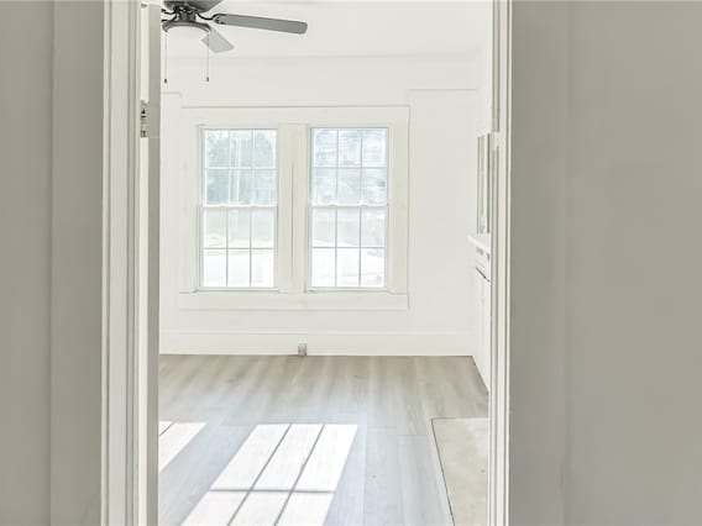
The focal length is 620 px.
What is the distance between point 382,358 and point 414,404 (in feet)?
4.43

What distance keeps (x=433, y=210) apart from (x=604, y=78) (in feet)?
14.0

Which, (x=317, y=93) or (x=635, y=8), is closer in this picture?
(x=635, y=8)

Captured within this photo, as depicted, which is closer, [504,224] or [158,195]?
[504,224]

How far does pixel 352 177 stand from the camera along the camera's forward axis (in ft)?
18.9

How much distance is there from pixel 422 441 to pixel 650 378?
2277mm

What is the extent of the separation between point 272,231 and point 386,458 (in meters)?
3.05

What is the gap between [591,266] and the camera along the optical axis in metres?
1.36

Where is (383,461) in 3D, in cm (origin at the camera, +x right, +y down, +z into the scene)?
(17, 102, 320)

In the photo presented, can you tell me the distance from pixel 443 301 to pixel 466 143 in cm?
144

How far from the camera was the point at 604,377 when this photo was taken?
1.37 m

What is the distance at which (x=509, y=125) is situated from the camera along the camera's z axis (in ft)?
4.48

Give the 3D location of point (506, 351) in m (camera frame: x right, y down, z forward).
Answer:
(0.35, 0.20, 1.39)

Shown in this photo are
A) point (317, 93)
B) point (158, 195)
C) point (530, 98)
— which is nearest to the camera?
point (530, 98)

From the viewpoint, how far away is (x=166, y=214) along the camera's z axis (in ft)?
18.9

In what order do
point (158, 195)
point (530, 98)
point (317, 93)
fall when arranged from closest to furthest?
point (530, 98), point (158, 195), point (317, 93)

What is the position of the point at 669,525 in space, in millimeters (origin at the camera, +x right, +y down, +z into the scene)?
(713, 589, 1374)

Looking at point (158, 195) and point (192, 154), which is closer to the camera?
point (158, 195)

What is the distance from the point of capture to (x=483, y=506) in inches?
105

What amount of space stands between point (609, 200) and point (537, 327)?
324 mm

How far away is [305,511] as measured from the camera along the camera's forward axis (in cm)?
264

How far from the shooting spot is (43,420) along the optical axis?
4.71 ft

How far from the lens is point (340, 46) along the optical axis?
5156mm
